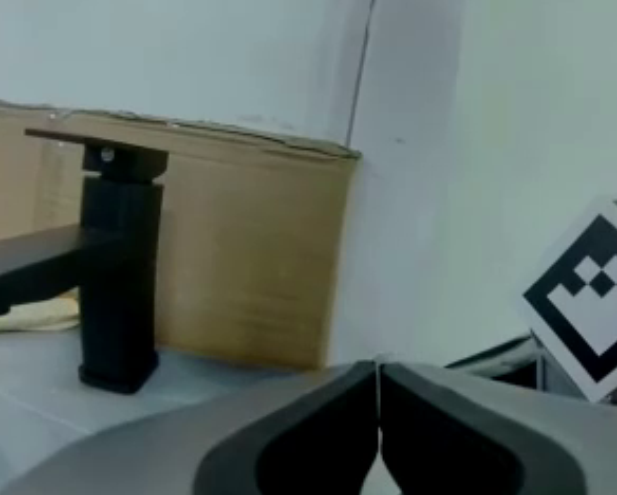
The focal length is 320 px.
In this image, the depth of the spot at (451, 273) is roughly 52.6 centimeters.
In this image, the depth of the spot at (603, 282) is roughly 9.8 centimeters.
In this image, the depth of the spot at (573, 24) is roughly 43.3 centimeters.
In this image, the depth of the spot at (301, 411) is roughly 7.8 centimeters.
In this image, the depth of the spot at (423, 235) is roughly 29.3 centimeters.
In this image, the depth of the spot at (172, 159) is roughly 28.8 centimeters.
